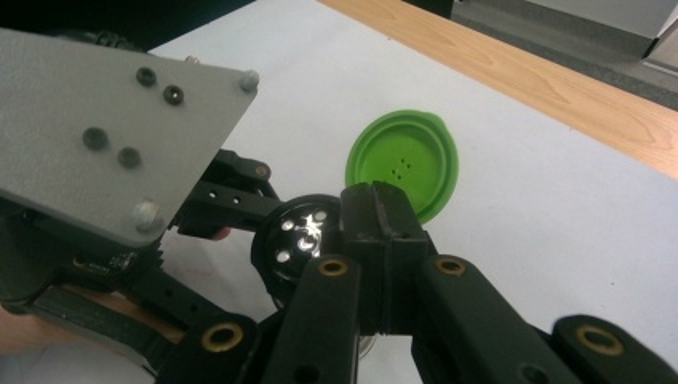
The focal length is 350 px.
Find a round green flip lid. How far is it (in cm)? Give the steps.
Position in the image: (411, 156)
Edge pixels: (359, 135), (456, 182)
Size in pixels = √((456 - 359)² + (182 - 135)²) = 108 px
Actual size ≈ 3.7 cm
Depth = focal length · actual size / size in pixels = 350 · 3.7 / 108 = 12.0 cm
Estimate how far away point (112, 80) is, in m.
0.063
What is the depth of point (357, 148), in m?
0.127
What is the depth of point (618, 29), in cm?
122.3
